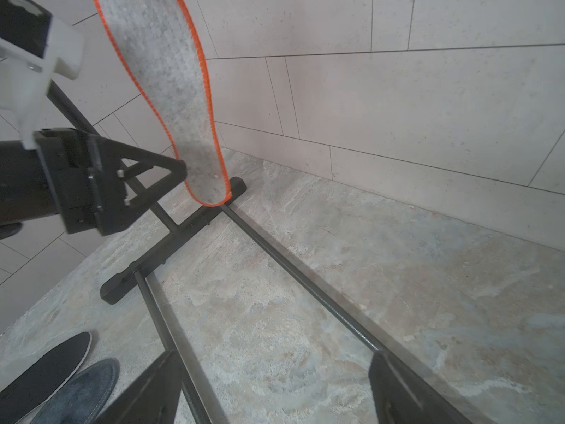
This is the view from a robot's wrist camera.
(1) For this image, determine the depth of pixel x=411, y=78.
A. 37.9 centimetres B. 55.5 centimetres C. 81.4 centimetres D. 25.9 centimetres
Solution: D.
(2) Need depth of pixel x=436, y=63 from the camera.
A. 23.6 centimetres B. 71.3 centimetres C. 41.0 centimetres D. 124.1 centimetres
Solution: A.
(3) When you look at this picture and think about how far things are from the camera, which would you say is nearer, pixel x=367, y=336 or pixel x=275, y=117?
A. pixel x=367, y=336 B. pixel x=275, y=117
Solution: A.
